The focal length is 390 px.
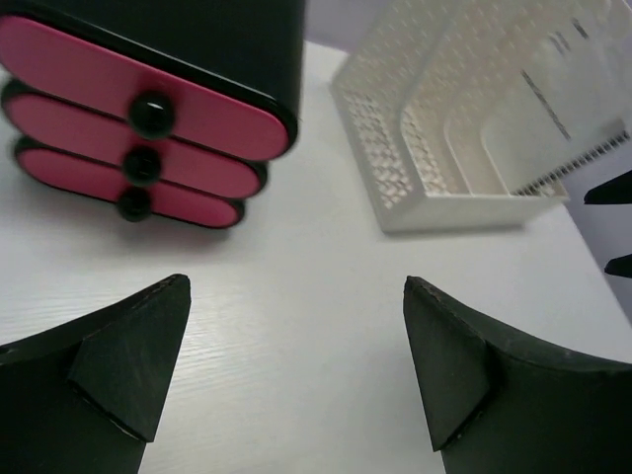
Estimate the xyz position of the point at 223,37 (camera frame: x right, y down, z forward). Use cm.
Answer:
(-5.7, -13.6, 25.6)

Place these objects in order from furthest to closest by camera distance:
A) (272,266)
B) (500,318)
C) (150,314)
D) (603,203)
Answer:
(500,318) → (272,266) → (603,203) → (150,314)

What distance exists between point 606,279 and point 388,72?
589mm

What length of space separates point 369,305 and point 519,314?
0.889 ft

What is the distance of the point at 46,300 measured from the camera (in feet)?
1.002

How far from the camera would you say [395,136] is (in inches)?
19.35

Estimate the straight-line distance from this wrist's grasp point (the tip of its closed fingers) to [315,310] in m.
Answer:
0.270

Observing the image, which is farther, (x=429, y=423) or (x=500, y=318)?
(x=500, y=318)

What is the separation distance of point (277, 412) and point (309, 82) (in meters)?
0.458

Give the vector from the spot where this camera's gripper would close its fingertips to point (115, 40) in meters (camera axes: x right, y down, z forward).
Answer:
(-0.105, -0.131, 0.069)

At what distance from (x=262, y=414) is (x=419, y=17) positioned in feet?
1.691

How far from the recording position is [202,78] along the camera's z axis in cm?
23.7

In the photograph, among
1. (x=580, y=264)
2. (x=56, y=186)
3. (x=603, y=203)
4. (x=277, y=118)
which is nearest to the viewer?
(x=277, y=118)

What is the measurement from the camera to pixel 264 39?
0.898 ft

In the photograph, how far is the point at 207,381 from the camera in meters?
0.333

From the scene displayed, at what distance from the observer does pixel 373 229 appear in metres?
0.507

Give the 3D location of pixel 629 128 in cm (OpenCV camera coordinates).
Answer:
(40.2, -14.0, 48.1)

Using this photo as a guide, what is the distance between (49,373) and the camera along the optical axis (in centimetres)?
7.1

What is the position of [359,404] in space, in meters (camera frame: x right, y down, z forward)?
(0.052, 0.165, 0.389)

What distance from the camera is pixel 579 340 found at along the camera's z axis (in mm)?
606

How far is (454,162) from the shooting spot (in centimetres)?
63.3

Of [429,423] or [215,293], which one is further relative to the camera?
[215,293]

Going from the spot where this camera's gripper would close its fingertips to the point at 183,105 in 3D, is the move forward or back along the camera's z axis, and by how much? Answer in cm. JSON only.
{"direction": "forward", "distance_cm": 10.0}

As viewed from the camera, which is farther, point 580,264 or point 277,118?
point 580,264

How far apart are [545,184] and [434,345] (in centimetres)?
54.8

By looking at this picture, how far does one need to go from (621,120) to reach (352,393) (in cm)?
47.7

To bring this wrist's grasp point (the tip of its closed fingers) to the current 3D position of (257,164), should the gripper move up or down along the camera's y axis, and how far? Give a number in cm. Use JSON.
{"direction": "up", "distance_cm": 7.7}
